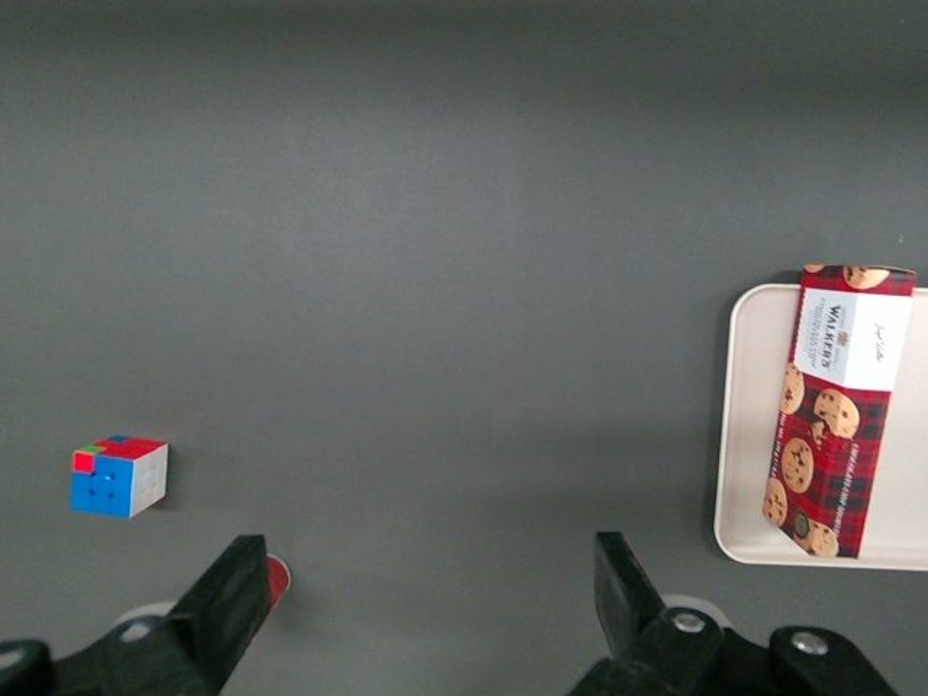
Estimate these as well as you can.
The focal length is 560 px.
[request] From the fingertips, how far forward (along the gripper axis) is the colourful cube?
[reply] 0.315 m
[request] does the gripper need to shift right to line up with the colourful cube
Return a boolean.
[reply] False
